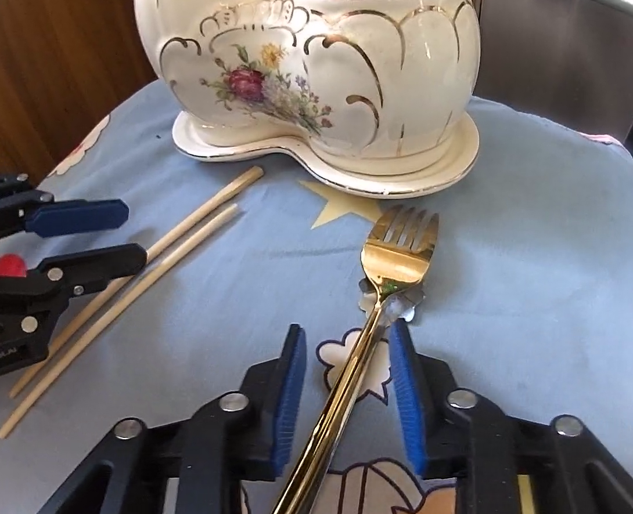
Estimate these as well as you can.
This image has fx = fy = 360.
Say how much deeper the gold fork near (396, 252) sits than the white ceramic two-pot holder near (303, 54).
Around 1.0 inches, I think.

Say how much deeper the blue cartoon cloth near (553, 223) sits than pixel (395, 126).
Around 1.0 inches, I think.

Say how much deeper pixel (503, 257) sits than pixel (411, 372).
Around 2.2 inches, I think.

